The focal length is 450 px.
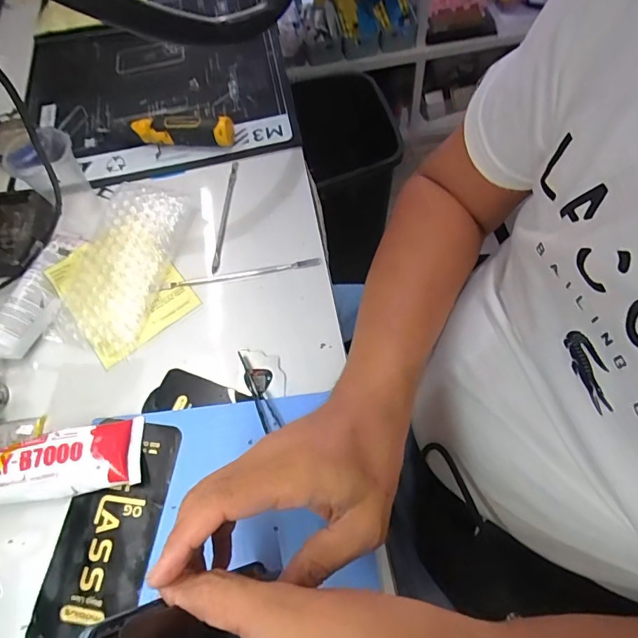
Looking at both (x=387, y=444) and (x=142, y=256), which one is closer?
(x=387, y=444)

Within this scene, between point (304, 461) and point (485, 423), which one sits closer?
point (304, 461)

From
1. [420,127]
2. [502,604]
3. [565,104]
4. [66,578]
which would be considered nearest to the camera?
[565,104]

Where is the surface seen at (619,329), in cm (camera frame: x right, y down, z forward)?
(16.6, 0.6, 25.1)

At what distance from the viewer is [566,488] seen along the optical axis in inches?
12.51

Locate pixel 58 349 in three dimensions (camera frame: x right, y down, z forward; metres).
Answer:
(-0.240, 0.028, 0.418)

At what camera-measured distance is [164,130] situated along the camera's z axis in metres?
0.51

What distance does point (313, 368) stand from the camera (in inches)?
15.66

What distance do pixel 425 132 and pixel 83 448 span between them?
148.0 cm

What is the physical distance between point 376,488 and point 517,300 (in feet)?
0.62

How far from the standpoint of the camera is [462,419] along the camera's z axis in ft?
1.22

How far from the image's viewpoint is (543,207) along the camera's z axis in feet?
0.97

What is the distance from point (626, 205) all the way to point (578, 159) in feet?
0.15

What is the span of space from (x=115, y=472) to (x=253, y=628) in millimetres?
189

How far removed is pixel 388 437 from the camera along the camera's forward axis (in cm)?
27.5

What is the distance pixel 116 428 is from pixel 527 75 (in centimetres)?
39.1

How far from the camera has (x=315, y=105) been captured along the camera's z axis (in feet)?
3.32

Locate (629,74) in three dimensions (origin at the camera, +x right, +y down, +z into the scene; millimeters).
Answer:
(154, -122, 226)

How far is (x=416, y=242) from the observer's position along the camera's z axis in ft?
1.20

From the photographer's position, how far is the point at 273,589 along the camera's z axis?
0.21 m

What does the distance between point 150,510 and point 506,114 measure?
1.258 feet

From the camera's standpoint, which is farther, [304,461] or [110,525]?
[110,525]

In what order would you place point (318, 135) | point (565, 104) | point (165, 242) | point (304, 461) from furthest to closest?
point (318, 135)
point (165, 242)
point (565, 104)
point (304, 461)
